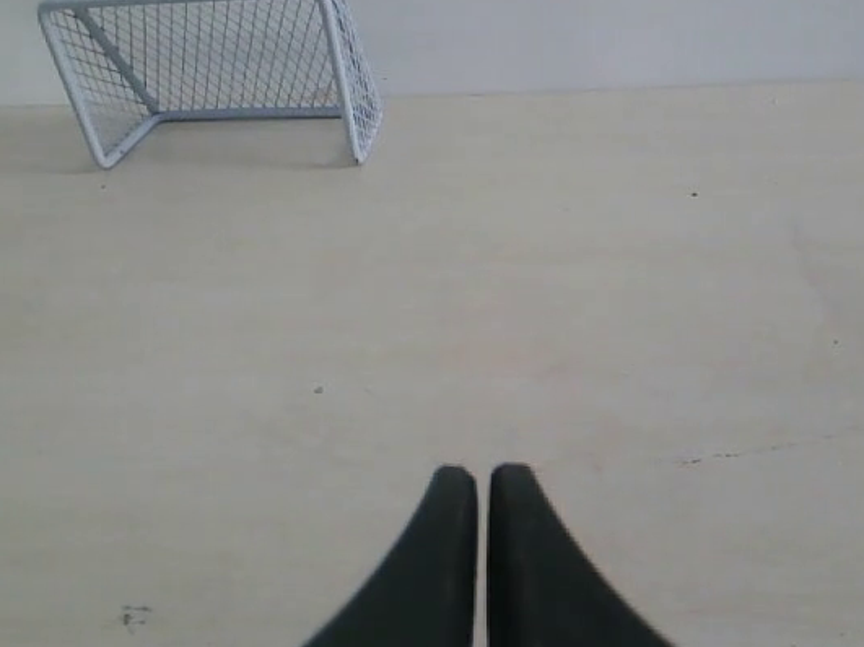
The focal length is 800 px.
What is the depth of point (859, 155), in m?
0.55
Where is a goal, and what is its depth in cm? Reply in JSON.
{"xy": [145, 57], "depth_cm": 66.6}
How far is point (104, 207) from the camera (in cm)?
57.3
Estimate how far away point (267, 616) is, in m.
0.30
